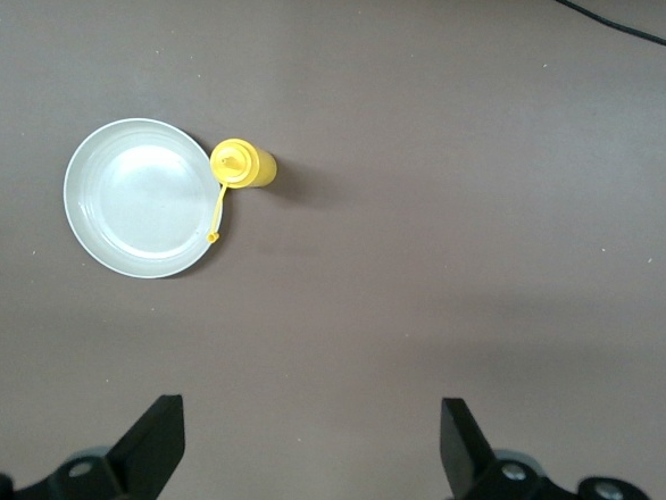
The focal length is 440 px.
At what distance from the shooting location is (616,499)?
3.53 inches

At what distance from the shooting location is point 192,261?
0.56 metres

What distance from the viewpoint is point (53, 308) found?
1.980 feet

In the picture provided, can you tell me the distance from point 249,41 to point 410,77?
0.668 ft

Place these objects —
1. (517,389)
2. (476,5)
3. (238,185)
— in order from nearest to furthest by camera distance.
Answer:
(238,185) < (476,5) < (517,389)

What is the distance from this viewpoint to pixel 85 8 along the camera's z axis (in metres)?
0.54

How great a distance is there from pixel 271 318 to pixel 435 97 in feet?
1.17

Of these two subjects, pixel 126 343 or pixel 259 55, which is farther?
pixel 126 343

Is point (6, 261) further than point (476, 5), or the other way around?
point (6, 261)

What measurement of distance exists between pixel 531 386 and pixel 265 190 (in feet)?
1.46

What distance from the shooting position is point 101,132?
1.774 feet

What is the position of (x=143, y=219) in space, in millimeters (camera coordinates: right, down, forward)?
(-243, -39, 571)

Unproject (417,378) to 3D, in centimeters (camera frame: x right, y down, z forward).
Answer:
(11.5, 17.5, 59.4)

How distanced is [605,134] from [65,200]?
68.3 cm

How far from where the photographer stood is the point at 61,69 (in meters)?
0.56

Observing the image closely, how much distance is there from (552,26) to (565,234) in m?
0.26

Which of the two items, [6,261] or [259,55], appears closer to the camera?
[259,55]

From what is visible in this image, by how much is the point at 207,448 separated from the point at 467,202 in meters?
0.49

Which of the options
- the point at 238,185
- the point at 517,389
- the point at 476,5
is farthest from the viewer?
the point at 517,389

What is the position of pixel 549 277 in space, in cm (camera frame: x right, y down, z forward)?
(28.5, 3.7, 56.8)

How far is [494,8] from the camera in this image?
52.3 cm

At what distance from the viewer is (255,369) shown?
60.4 centimetres

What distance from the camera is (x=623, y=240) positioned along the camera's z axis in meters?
0.56
